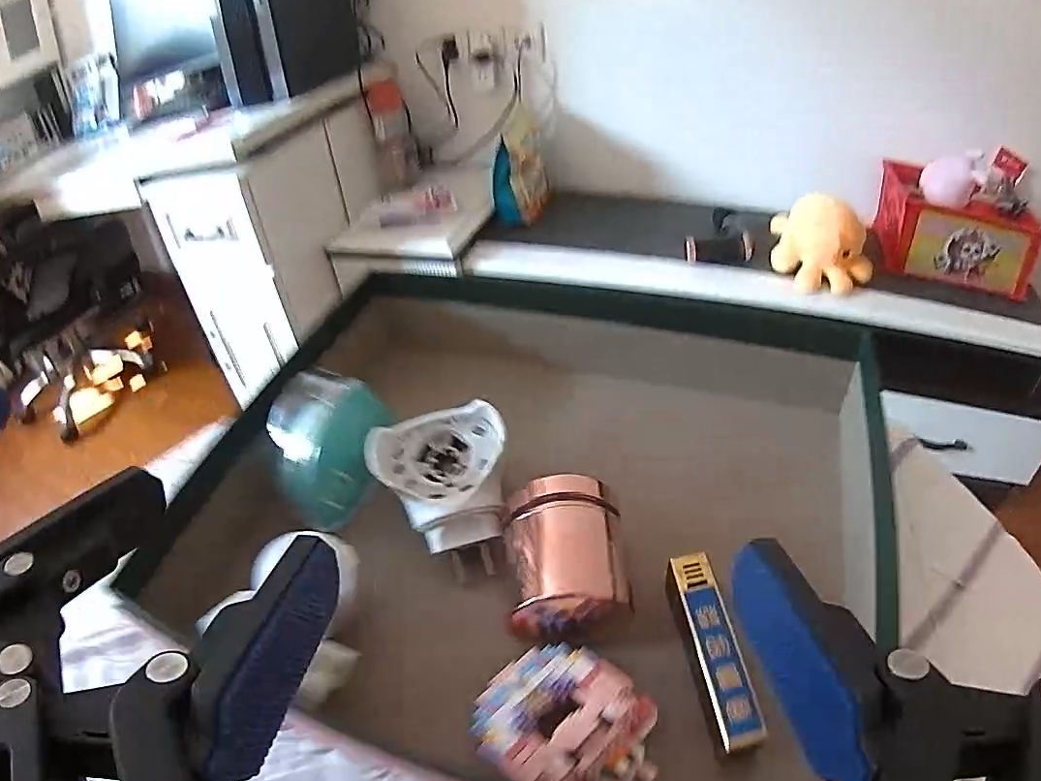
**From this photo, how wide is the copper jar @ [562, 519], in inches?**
1.6 in

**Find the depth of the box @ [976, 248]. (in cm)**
88.1 cm

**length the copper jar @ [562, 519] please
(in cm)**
5.9 cm

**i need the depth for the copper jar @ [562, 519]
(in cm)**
21.3 cm

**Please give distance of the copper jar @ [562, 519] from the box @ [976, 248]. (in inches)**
43.9 in

